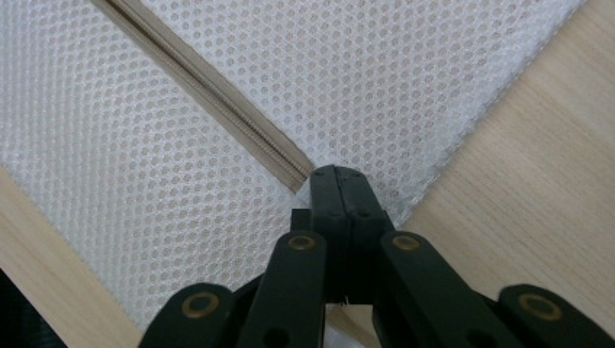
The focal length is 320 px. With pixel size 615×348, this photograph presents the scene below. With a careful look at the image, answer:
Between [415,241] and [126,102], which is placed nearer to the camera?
[415,241]

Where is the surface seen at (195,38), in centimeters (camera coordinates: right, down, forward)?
(-4.5, -5.5, 12.7)

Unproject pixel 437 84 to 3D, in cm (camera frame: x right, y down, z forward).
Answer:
(4.9, -3.3, 11.7)

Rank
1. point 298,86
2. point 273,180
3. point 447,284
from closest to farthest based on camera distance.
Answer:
point 447,284 → point 273,180 → point 298,86

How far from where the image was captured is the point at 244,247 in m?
0.104

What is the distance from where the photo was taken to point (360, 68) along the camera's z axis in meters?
0.112

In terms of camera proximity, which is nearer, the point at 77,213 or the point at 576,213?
the point at 576,213

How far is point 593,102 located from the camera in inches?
4.24

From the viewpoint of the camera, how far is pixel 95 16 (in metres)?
0.132

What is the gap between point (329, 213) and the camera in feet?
0.252

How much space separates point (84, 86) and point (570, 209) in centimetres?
19.2

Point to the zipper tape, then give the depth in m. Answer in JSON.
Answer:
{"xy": [211, 90], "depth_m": 0.126}

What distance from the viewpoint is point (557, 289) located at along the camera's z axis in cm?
10.7

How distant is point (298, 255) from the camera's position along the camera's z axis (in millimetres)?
66

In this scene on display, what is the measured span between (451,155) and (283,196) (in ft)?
0.206

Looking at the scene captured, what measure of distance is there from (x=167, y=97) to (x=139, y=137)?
0.065 ft

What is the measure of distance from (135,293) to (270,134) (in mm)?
84

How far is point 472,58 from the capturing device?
0.116 meters
